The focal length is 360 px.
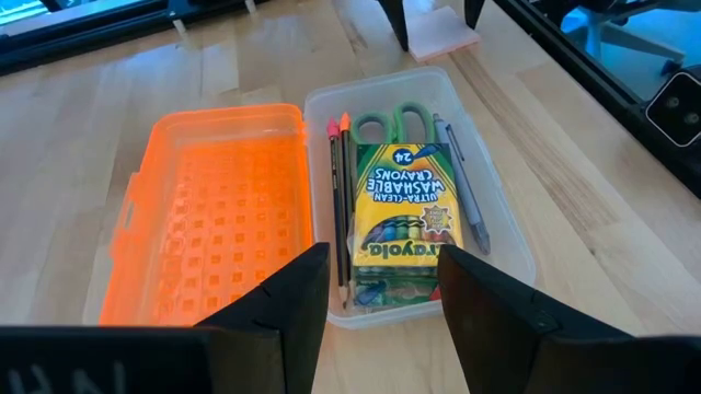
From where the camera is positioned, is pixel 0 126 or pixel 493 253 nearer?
pixel 493 253

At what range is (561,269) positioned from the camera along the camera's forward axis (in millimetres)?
240

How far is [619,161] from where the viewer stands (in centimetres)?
28.2

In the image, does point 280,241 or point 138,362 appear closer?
point 138,362

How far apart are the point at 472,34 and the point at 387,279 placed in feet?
1.047

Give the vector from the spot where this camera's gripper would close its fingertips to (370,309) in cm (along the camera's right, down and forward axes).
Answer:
(0.2, 5.4, 13.0)

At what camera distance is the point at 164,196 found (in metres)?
0.306

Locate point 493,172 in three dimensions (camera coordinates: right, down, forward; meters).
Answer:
(0.100, -0.020, 0.254)

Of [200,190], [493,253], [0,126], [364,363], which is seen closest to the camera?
[364,363]

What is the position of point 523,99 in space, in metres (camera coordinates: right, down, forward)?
(0.162, -0.097, 0.337)

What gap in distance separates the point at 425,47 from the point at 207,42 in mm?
299

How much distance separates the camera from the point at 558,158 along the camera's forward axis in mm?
292

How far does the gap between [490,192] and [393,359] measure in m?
0.140

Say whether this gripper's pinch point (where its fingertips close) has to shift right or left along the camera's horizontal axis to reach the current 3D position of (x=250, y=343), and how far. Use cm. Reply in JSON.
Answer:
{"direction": "left", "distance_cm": 2.3}

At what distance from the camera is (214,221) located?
0.294 m

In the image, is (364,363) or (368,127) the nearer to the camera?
(364,363)

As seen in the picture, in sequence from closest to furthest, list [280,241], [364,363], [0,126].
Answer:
[364,363] → [280,241] → [0,126]

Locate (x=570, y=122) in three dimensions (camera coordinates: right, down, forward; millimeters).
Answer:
(193, -70, 313)

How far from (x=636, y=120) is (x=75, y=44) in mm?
696

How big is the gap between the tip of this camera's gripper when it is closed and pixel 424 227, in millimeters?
130

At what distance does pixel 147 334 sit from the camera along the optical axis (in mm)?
35

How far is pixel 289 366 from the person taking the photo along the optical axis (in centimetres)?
6.2

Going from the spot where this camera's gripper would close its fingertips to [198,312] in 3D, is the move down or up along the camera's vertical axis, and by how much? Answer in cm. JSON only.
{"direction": "down", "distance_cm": 6.1}

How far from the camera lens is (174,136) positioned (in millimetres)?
332

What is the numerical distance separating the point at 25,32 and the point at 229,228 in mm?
526

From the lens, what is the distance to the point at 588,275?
0.235 metres

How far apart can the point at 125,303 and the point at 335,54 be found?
33.6 cm
